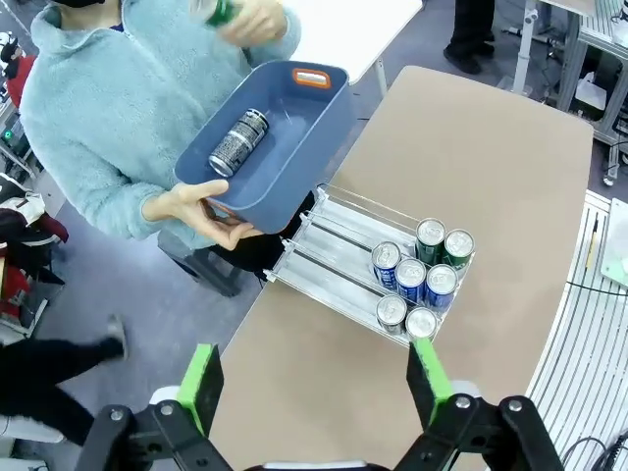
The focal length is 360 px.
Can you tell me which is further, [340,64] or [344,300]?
[340,64]

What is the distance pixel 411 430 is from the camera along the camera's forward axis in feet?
1.904

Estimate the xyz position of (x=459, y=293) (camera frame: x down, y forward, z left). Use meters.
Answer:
(0.113, 0.666, -0.289)

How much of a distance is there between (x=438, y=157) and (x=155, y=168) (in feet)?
2.072

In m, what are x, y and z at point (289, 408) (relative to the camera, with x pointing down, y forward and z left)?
(0.345, 0.655, 0.053)

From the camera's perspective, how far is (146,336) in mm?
1825

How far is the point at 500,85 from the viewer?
6.107 ft

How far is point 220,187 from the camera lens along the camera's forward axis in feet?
1.544

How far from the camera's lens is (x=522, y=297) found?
624 millimetres

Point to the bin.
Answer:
[295,138]

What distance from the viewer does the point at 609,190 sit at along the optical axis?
1.453 meters

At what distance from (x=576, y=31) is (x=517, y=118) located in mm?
1233

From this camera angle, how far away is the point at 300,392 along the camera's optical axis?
66.5 cm

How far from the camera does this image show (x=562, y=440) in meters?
0.571

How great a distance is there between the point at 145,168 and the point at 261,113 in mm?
240

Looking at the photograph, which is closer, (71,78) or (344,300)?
(71,78)

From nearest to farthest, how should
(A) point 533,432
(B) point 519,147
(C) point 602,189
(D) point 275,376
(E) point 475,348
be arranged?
1. (A) point 533,432
2. (E) point 475,348
3. (D) point 275,376
4. (B) point 519,147
5. (C) point 602,189

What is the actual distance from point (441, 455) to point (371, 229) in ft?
2.312
